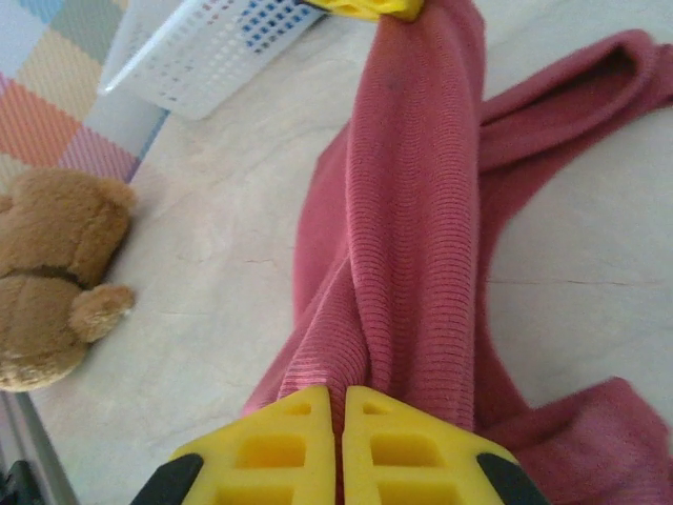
Calculate the distance from the teddy bear located at [54, 274] to point [603, 261]. Tell me briefly. Just about 0.472 m.
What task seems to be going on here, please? Handling or folding a garment
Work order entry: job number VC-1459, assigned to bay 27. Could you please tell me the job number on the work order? VC-1459
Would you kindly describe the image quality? Slightly soft and grainy
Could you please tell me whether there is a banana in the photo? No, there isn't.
